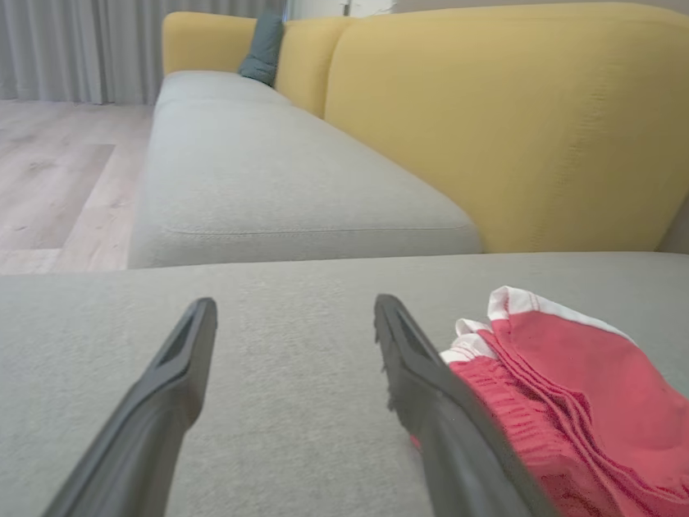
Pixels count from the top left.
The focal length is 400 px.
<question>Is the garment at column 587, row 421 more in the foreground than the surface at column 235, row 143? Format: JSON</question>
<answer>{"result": true}</answer>
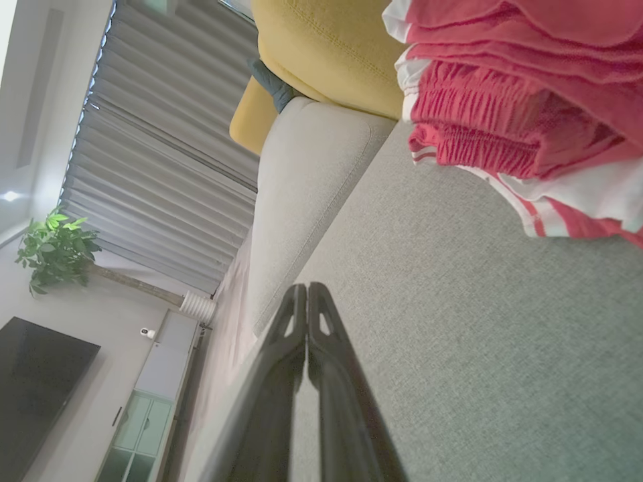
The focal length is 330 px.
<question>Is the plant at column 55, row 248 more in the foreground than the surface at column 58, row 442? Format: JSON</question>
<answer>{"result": false}</answer>
